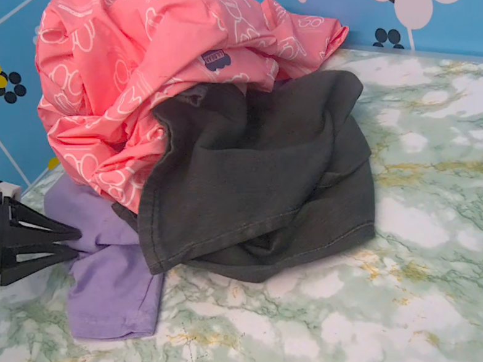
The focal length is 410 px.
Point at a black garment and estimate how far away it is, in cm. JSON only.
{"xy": [258, 195], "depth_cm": 39.4}
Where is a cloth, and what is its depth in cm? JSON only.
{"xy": [143, 31], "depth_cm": 41.2}
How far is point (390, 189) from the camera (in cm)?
42.6
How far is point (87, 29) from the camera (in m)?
0.42
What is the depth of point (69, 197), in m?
0.50
